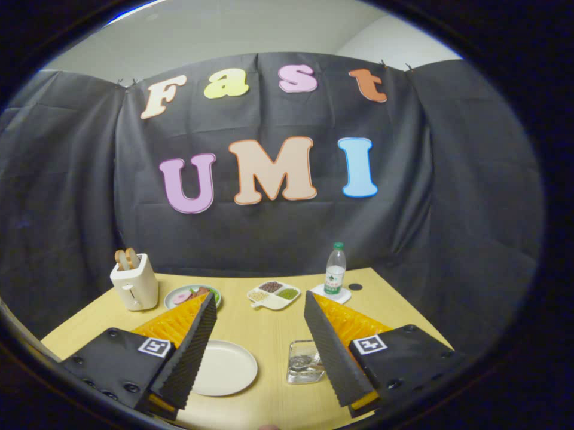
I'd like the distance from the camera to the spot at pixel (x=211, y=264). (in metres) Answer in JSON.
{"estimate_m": 0.865}
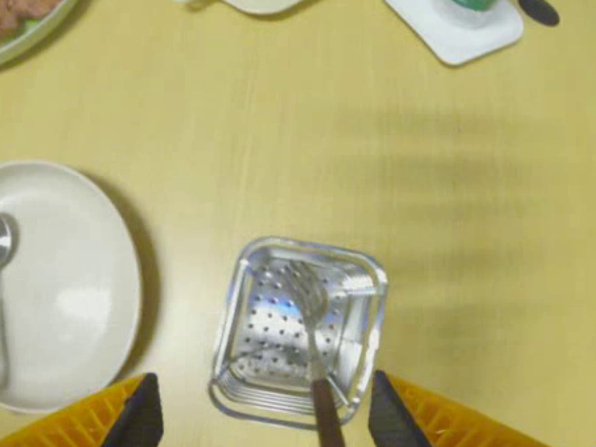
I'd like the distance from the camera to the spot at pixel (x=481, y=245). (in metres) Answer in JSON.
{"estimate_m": 0.315}
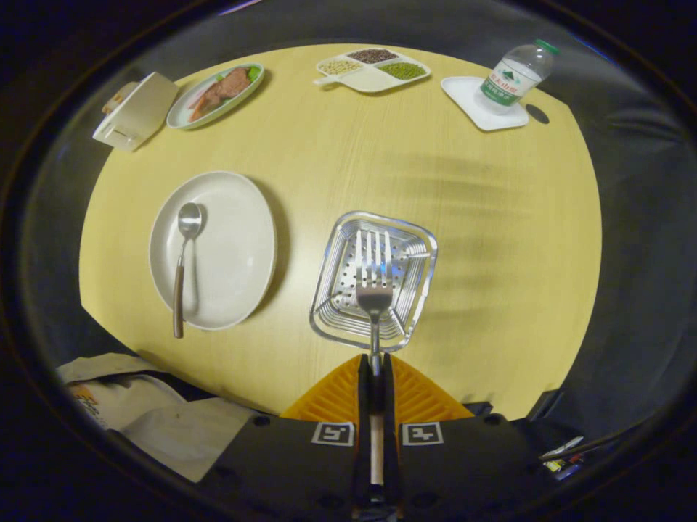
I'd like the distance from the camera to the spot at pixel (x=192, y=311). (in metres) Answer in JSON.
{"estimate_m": 0.272}
